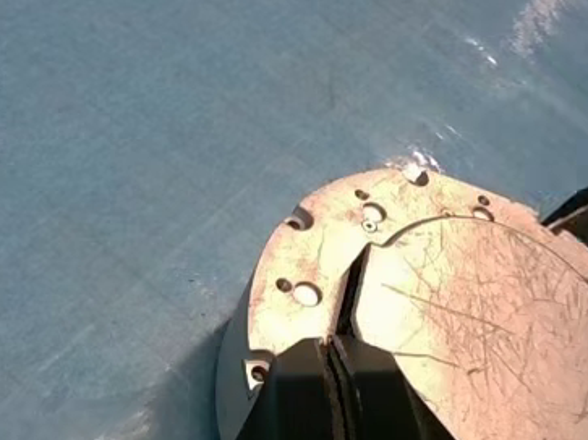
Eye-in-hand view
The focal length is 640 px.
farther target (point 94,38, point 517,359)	Point 94,38
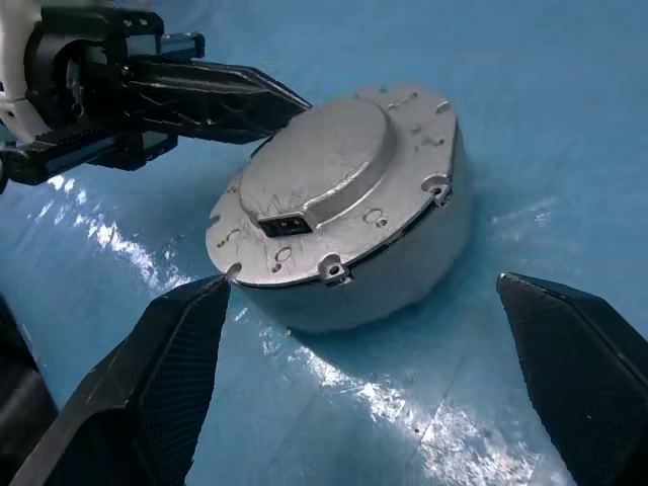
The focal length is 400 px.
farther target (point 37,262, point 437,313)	Point 37,262
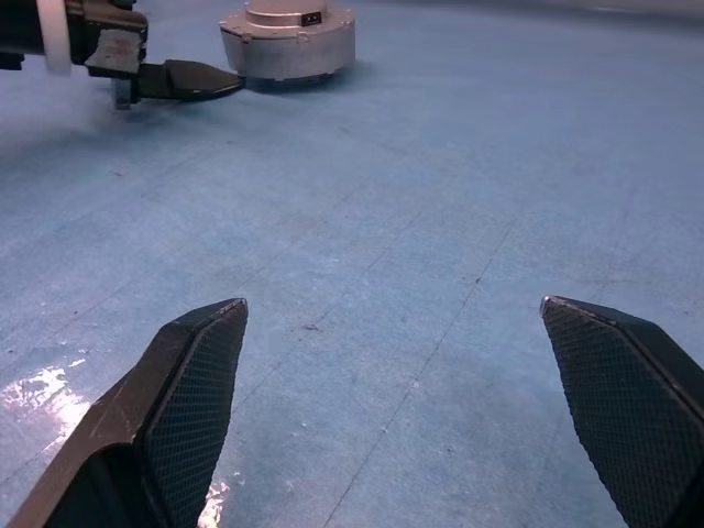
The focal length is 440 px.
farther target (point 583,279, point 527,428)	Point 583,279
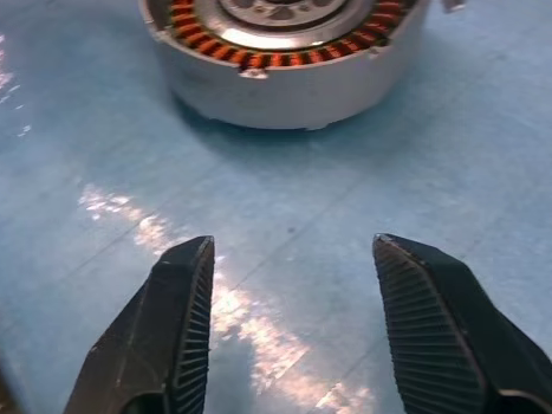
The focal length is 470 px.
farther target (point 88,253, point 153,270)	Point 88,253
